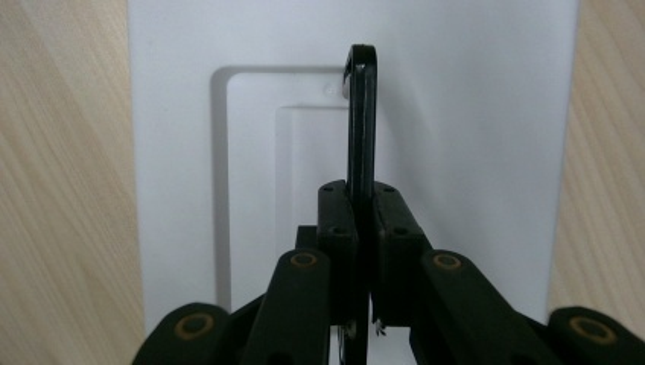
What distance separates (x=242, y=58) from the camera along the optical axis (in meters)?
0.118

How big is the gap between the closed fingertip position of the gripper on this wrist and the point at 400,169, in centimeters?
3.7

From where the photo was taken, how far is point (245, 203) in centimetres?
13.4

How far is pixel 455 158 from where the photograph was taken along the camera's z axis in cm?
14.6

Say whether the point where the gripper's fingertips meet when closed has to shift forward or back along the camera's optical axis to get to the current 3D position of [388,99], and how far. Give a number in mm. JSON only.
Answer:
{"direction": "forward", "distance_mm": 24}

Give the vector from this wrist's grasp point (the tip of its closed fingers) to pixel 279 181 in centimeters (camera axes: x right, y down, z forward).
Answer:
(-2.6, -0.7, 1.9)

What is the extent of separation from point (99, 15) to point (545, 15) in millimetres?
205

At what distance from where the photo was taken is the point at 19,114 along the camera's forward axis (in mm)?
157

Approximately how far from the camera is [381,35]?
0.129 metres

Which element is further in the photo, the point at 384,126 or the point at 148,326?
the point at 148,326

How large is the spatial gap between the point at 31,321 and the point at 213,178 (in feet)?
0.455

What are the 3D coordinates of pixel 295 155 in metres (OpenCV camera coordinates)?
(-0.010, -0.010, 0.128)

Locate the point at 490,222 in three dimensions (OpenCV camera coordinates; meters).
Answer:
(0.080, 0.019, 0.157)

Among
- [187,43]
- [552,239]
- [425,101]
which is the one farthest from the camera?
[552,239]

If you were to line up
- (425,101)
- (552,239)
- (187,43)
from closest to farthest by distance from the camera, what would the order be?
(187,43) → (425,101) → (552,239)

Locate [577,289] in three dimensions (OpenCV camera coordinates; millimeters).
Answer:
(133, 56, 171)

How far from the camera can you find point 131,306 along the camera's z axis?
6.72 inches

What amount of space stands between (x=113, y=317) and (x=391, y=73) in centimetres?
18.4

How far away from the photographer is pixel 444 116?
14.9 centimetres

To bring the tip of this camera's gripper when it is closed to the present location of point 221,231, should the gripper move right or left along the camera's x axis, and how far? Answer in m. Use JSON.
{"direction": "left", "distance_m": 0.050}

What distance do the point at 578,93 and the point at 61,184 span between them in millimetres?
255

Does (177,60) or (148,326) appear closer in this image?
(177,60)

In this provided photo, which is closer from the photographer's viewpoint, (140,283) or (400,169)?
(400,169)

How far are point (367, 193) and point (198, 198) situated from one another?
7.9 centimetres

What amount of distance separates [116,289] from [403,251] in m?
0.164

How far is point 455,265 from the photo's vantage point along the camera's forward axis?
6.6cm

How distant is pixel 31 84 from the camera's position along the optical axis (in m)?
0.155
